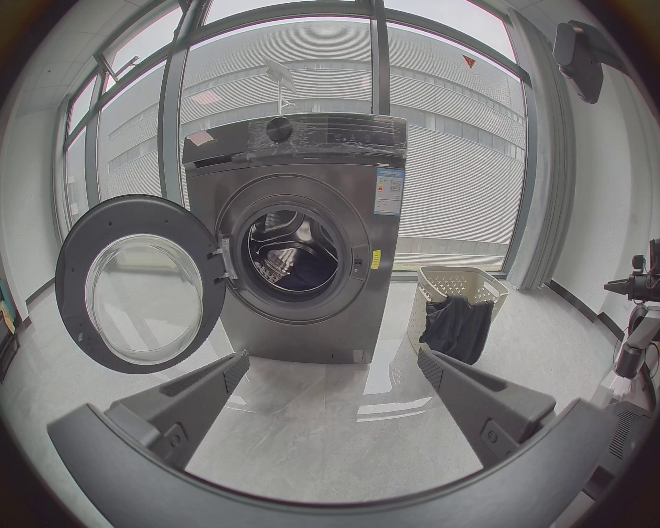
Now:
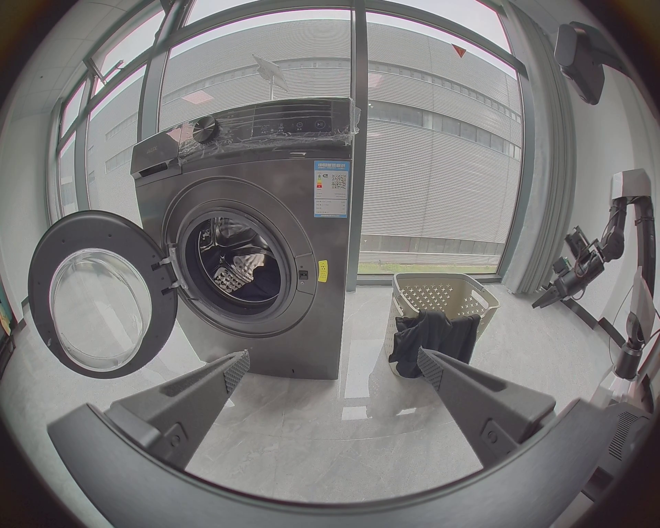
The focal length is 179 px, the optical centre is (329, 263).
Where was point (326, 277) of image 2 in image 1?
[378, 264]
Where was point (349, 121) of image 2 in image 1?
[406, 139]
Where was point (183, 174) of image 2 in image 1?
[250, 168]
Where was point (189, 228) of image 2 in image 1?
[250, 219]
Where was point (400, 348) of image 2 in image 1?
[431, 328]
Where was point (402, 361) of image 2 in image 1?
[432, 340]
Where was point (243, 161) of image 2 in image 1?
[316, 162]
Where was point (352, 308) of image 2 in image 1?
hidden
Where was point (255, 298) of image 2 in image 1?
[299, 288]
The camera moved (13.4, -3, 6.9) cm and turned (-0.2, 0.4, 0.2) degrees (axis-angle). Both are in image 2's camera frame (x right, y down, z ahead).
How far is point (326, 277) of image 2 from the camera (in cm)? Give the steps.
In image 1: (378, 264)
Lens distortion: small
With the camera's turn undone = (378, 264) rotated by (0.2, -0.4, -0.2) degrees = (377, 263)
Parallax in x = 377 - 326 = 51 px
Pixels from centre = 377 - 329 = 48 px
Depth = (focal length * move right - pixels from centre * move ahead) / parallax = (179 * 13.4 - 48 * 6.9) / 51 = (2398.6 - 331.2) / 51 = 2067.4 / 51 = 40.5 cm
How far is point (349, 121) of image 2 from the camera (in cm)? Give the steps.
In image 1: (406, 139)
Lens distortion: too large to triangulate
Depth: about 26.7 cm
